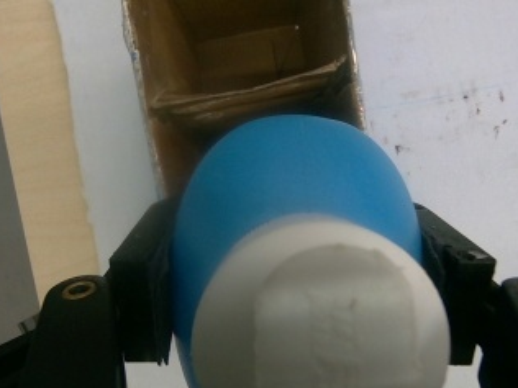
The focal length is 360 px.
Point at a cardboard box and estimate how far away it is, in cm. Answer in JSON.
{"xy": [240, 61], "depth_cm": 33.1}
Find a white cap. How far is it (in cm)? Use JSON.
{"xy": [322, 320], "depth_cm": 5.6}
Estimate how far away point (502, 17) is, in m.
0.318
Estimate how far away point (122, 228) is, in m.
0.357
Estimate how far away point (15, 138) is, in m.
0.375
